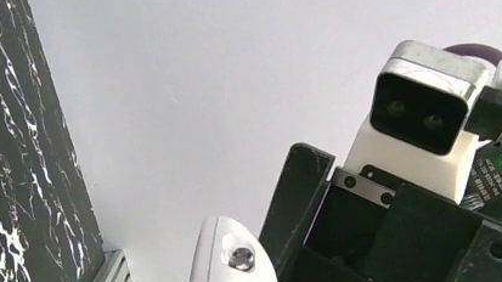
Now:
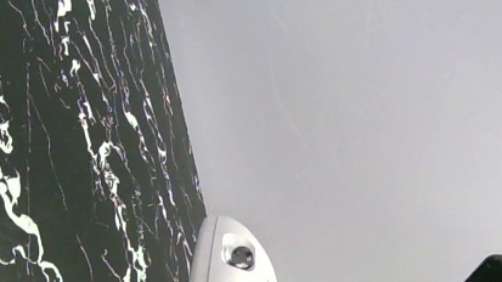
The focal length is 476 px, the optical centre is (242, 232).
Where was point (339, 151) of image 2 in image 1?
[221, 121]
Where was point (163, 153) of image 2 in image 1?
[33, 127]
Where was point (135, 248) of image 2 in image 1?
[9, 231]
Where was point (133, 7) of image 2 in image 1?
out of view
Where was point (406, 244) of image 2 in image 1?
hidden
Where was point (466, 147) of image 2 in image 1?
[338, 115]
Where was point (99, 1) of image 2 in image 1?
out of view
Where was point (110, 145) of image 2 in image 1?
out of view
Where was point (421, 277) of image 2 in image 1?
hidden
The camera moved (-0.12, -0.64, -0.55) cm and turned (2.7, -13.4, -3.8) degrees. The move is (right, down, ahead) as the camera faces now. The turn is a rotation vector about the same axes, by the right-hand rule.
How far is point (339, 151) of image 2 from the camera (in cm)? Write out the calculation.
In image 1: (221, 121)
Lens distortion: small
Corrected for the turn = (221, 121) rotated by (-2.7, 13.4, 3.8) degrees = (340, 145)
Disparity in y = 145 - 151 = -6 px, too small to triangulate
Depth by eye ≈ 71.0 cm
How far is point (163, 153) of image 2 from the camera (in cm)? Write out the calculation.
In image 1: (33, 127)
Lens distortion: small
Corrected for the turn = (33, 127) rotated by (-2.7, 13.4, 3.8) degrees = (163, 148)
Disparity in y = 148 - 153 = -5 px, too small to triangulate
Depth by eye ≈ 59.0 cm
